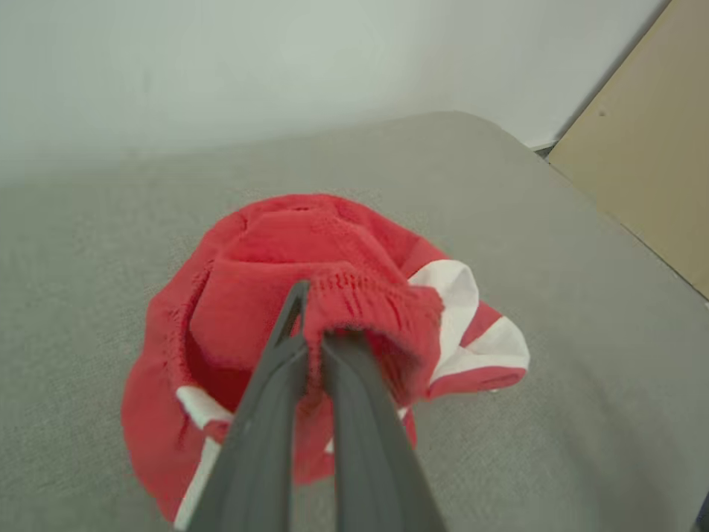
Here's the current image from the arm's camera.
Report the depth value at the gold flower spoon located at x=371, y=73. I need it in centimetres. Not in this picture
